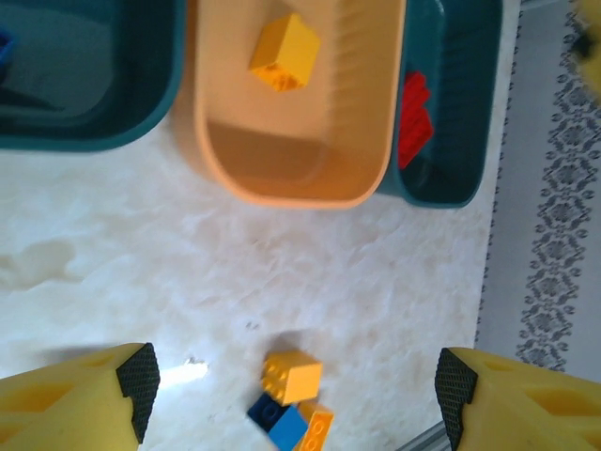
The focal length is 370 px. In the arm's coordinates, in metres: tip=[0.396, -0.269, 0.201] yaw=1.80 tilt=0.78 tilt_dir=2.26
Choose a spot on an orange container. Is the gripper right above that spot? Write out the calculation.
Orange container: at (307, 147)
Spot straight below the gripper: (103, 252)
Gap right in the image ≈ 0.164 m
Gap up in the image ≈ 0.072 m
Image right, in the arm's axes = (cos(yaw), sin(yaw)) = (cos(1.80), sin(1.80)) = (-0.227, 0.974)
Image up, in the arm's axes = (-sin(yaw), cos(yaw)) = (-0.974, -0.227)
Move = gap right × image right + gap up × image up = 0.164 × (-0.227, 0.974) + 0.072 × (-0.974, -0.227) = (-0.107, 0.143) m
Goal = tip + move = (0.396, -0.269) + (-0.107, 0.143) = (0.289, -0.126) m
Distance to move = √((-0.107)² + 0.143²) = 0.179 m
Lined up (within 0.02 m)? 0.179 ≥ 0.02, so no
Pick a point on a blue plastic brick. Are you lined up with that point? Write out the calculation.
Blue plastic brick: at (285, 427)
Spot straight below the gripper: (103, 252)
Gap right in the image ≈ 0.121 m
Gap up in the image ≈ -0.159 m
Image right, in the arm's axes = (cos(yaw), sin(yaw)) = (cos(1.80), sin(1.80)) = (-0.227, 0.974)
Image up, in the arm's axes = (-sin(yaw), cos(yaw)) = (-0.974, -0.227)
Move = gap right × image right + gap up × image up = 0.121 × (-0.227, 0.974) + (-0.159) × (-0.974, -0.227) = (0.127, 0.154) m
Goal = tip + move = (0.396, -0.269) + (0.127, 0.154) = (0.523, -0.115) m
Distance to move = √(0.127² + 0.154²) = 0.200 m
Lined up (within 0.02 m)? 0.200 ≥ 0.02, so no
